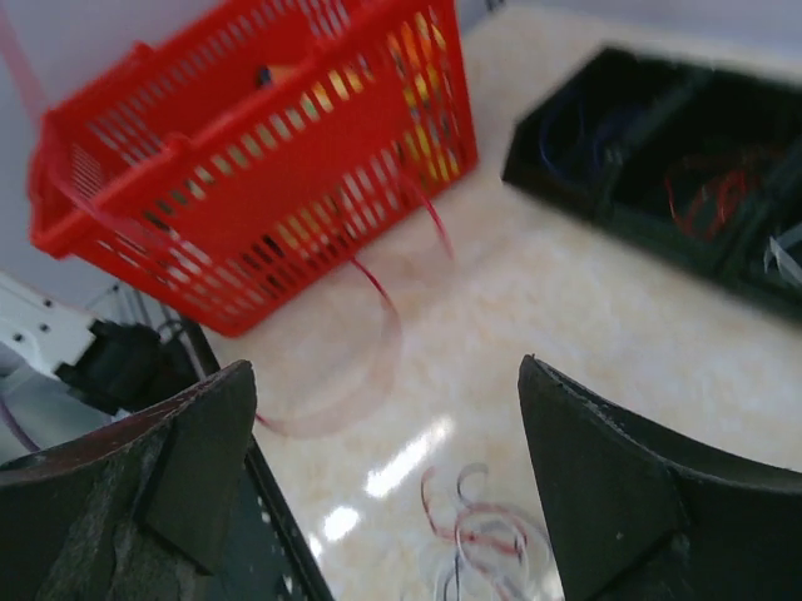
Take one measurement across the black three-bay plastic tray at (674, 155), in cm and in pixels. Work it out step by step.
Actual size: about 18.3 cm
Edge pixels: (647, 249), (728, 71)
Size in pixels = sqrt((728 - 647)^2 + (249 - 71)^2) = 196 px
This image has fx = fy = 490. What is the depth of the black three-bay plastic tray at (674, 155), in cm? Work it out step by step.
Depth = focal length * actual size / size in pixels = 490 * 18.3 / 196 = 45.8 cm
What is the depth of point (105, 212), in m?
0.401
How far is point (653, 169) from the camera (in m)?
0.468
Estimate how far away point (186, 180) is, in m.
0.429
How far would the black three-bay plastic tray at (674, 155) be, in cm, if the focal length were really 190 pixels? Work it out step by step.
Depth = focal length * actual size / size in pixels = 190 * 18.3 / 196 = 17.7 cm
